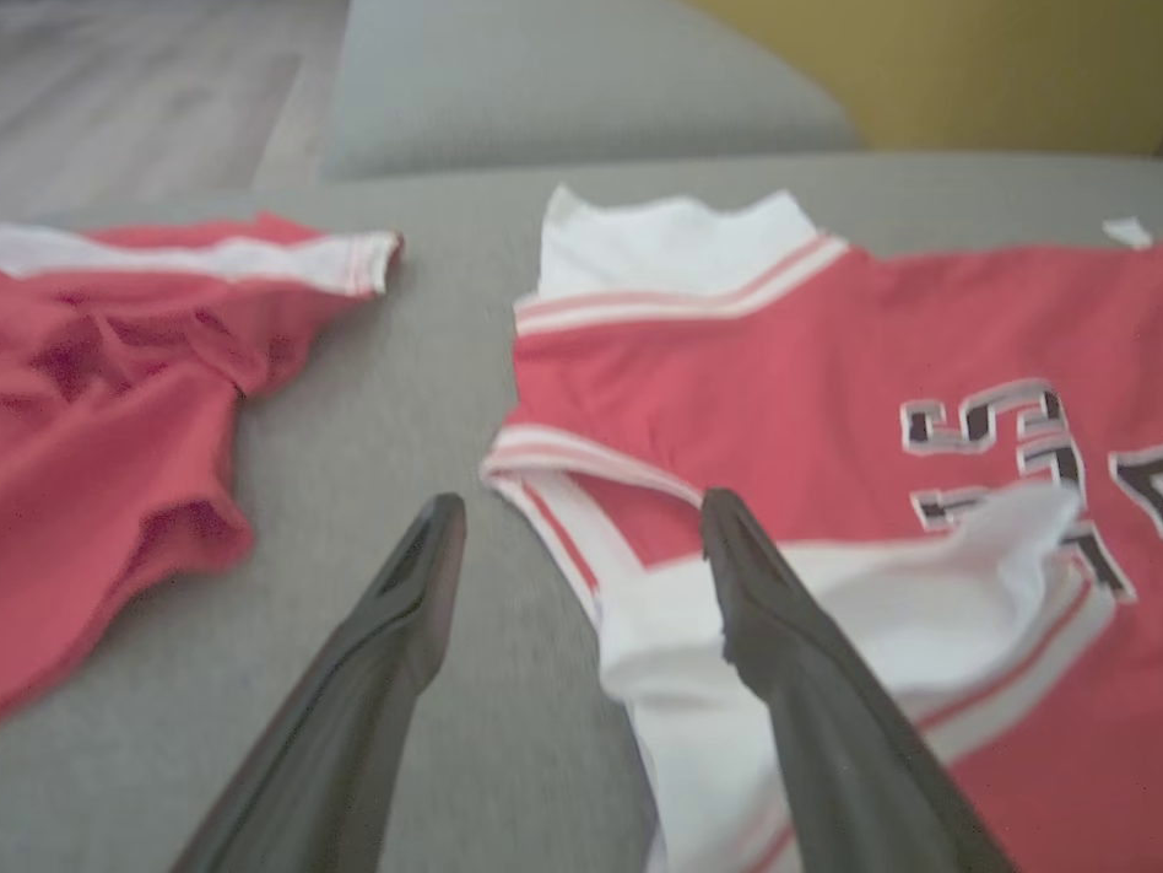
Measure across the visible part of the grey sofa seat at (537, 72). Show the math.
True span ≈ 52.5 cm
Edge pixels: (336, 84), (777, 59)
Span in the image = √((777 - 336)² + (84 - 59)²) = 442 px
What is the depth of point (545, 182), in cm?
36.4
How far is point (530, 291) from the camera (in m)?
0.270
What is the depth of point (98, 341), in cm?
20.6
